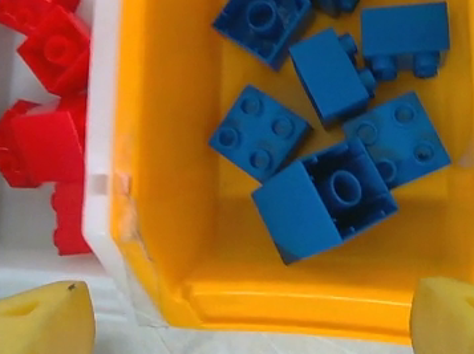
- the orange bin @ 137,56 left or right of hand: left
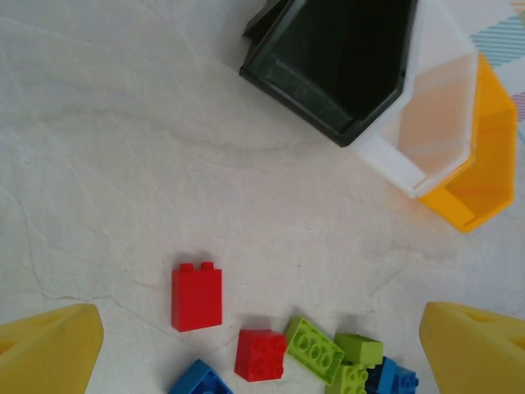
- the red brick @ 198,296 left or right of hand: left
